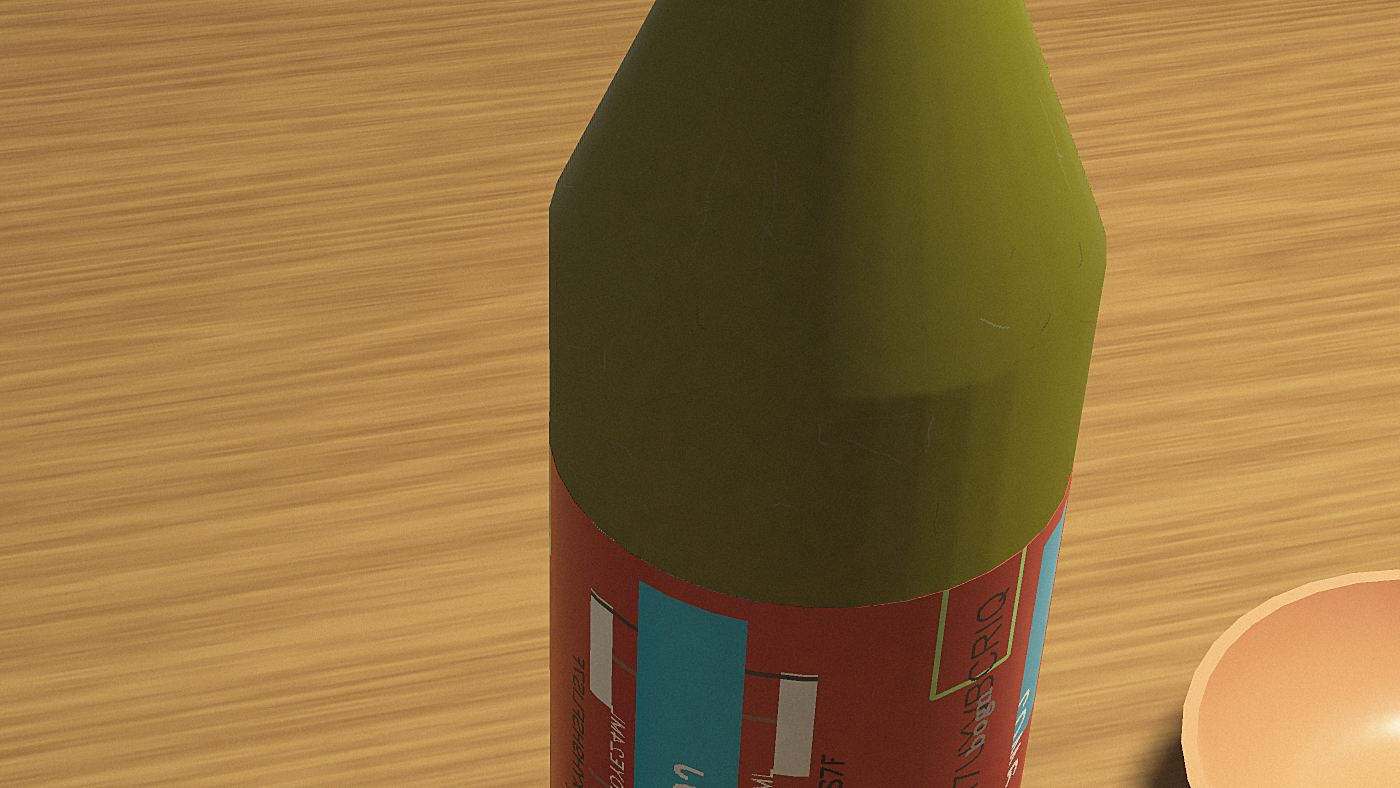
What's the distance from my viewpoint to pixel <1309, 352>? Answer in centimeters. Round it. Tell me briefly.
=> About 63 cm from the camera.
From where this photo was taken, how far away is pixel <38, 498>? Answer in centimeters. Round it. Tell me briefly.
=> 58 cm or so.
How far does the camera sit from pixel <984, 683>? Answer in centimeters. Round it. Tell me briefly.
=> 36 cm, roughly.
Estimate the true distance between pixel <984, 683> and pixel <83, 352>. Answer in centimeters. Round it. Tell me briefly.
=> The distance is about 32 cm.
